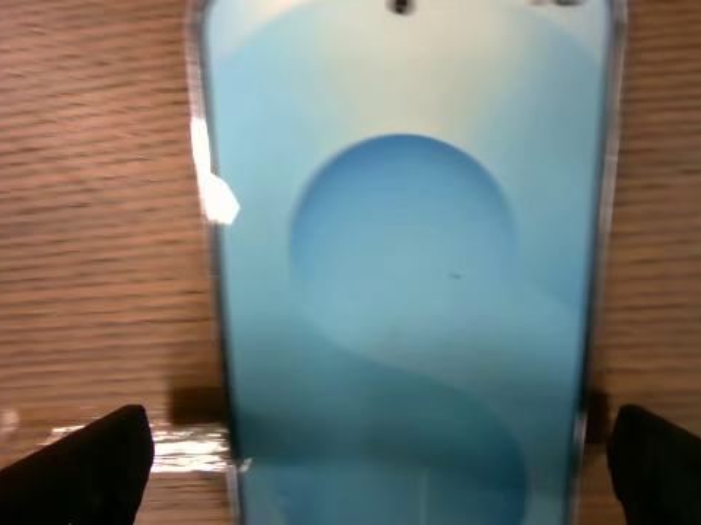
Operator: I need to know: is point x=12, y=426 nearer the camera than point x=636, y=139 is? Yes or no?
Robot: No
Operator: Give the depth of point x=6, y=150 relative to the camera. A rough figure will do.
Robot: Point x=6, y=150 sits about 98 millimeters away.
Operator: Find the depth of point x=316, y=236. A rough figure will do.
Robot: The depth is 86 millimeters.
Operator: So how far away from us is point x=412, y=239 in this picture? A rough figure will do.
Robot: 84 millimeters from the camera.
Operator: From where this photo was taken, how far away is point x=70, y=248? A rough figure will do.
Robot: About 101 millimeters from the camera.
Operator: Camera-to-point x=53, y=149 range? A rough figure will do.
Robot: I'd estimate 97 millimeters.
